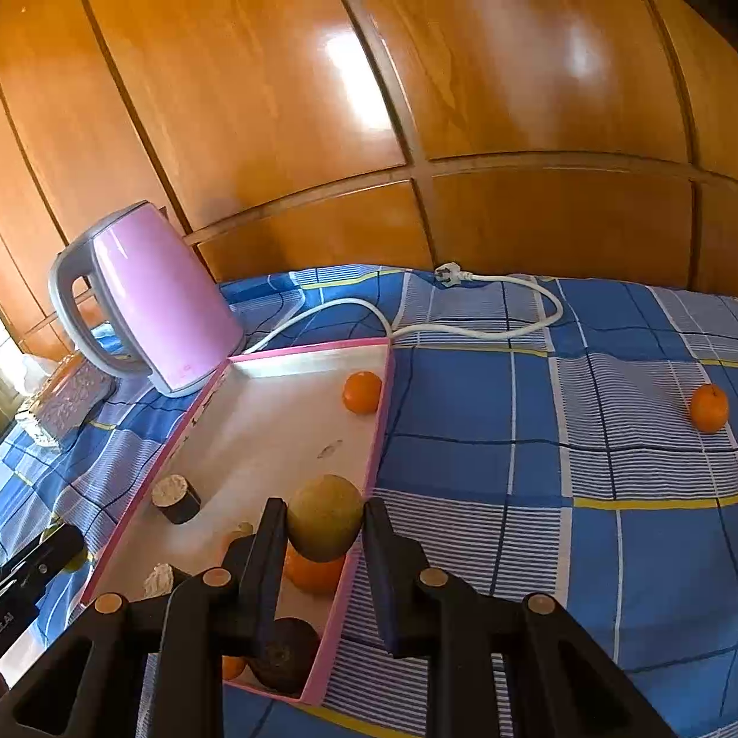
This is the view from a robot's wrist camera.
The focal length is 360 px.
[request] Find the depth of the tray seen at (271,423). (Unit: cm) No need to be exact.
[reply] 33
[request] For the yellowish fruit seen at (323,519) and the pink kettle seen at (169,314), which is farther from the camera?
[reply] pink kettle
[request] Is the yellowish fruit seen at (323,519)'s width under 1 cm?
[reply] No
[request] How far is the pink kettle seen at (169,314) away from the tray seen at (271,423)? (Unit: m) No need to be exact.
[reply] 0.18
